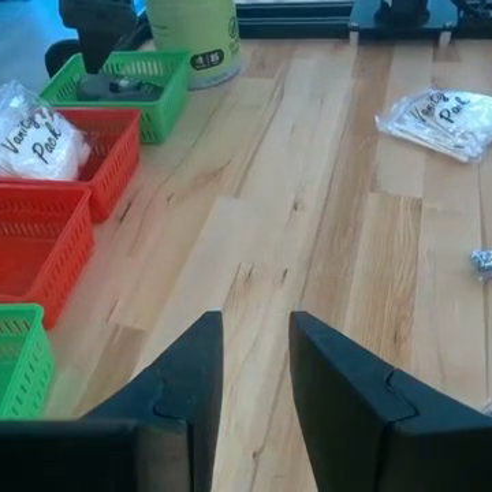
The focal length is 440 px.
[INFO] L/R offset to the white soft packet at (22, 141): Left by 192 mm.
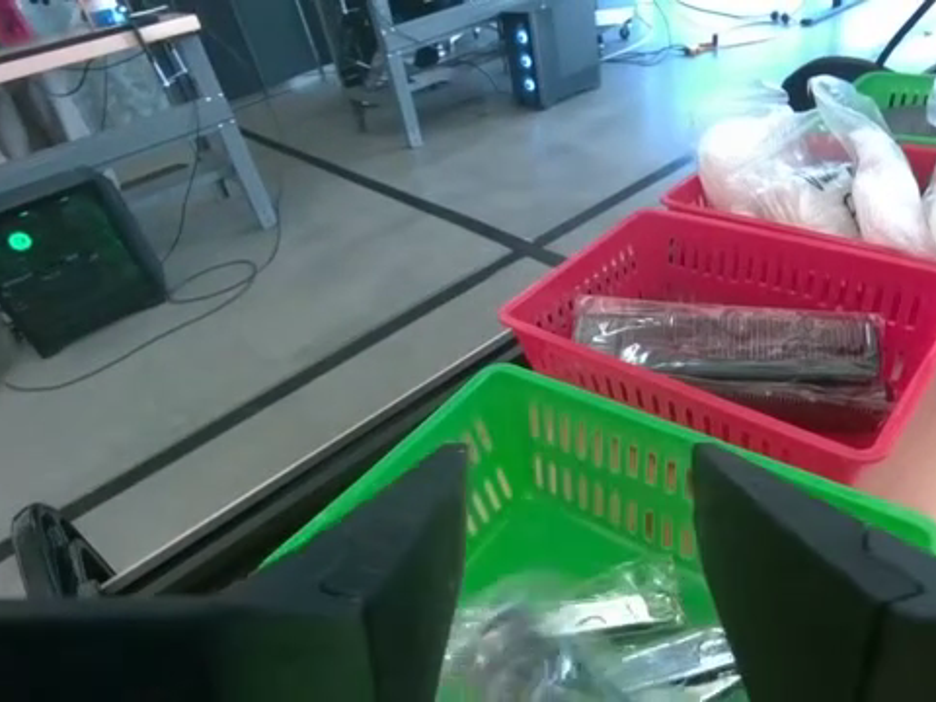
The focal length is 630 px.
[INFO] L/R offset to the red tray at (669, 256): Right by 58 mm.
